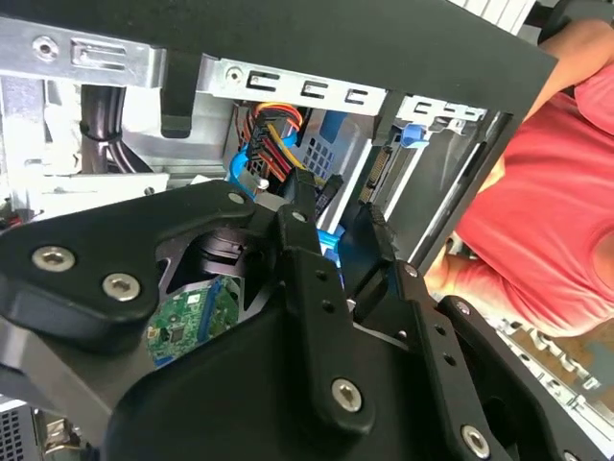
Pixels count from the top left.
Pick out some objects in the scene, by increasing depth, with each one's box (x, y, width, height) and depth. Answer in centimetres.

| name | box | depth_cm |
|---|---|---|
| black cable | [81, 85, 72, 89] | 12.5 |
| multicolored wire bundle | [235, 102, 69, 80] | 17.0 |
| blue plastic clip | [400, 123, 29, 26] | 21.0 |
| green circuit board | [146, 277, 94, 89] | 42.8 |

